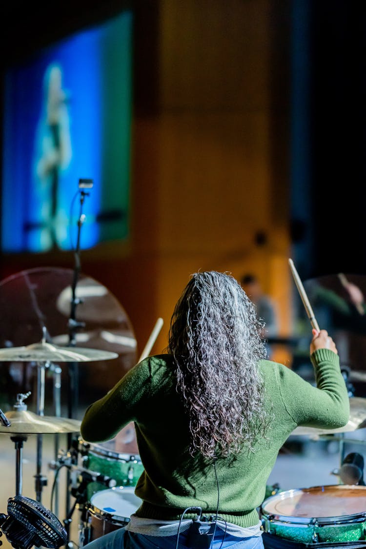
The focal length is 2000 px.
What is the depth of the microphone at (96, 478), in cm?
647.4
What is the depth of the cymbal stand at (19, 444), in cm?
631.1
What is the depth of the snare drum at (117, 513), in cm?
622.1
